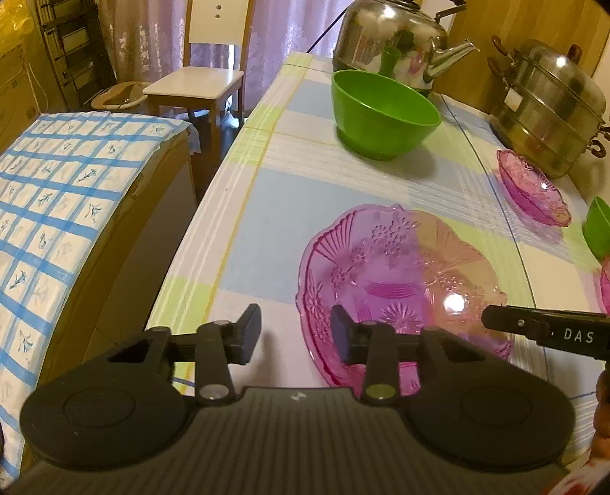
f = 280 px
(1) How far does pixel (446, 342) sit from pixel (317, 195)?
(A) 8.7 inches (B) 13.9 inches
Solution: (A)
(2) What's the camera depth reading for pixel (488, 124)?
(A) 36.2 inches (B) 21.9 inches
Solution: (B)
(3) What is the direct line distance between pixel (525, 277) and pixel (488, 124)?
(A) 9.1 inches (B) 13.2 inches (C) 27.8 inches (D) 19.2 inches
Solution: (D)
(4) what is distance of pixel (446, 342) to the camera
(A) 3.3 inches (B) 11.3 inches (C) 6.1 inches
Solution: (A)
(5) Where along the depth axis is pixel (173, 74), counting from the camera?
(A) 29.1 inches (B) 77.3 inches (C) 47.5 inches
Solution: (C)
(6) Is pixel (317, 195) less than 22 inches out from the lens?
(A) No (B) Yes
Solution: (B)
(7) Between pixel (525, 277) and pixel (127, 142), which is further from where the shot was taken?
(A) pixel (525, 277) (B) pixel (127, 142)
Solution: (B)
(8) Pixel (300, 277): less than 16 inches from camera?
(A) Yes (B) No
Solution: (A)
